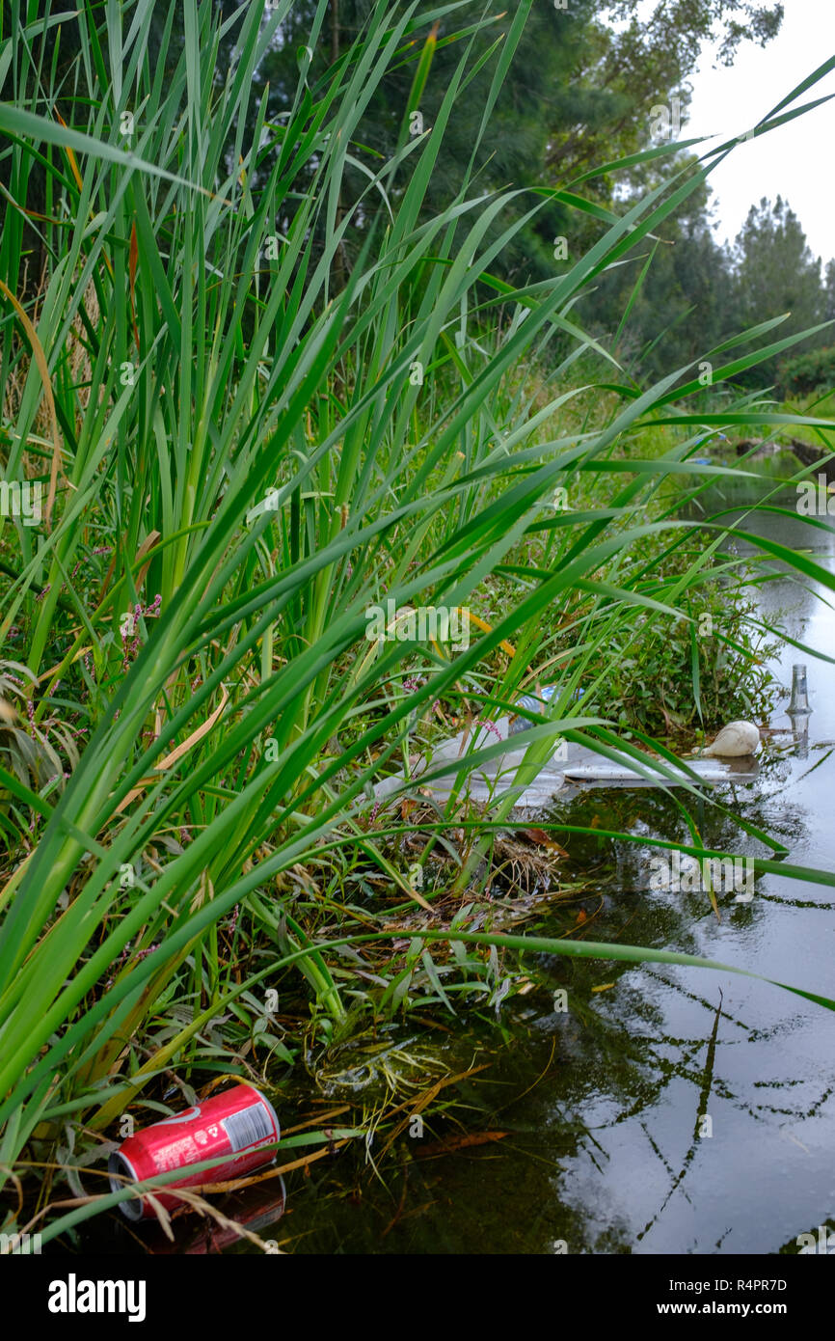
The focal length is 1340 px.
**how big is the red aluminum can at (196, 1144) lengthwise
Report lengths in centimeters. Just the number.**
12.2

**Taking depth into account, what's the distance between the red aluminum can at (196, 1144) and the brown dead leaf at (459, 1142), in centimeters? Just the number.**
18.8

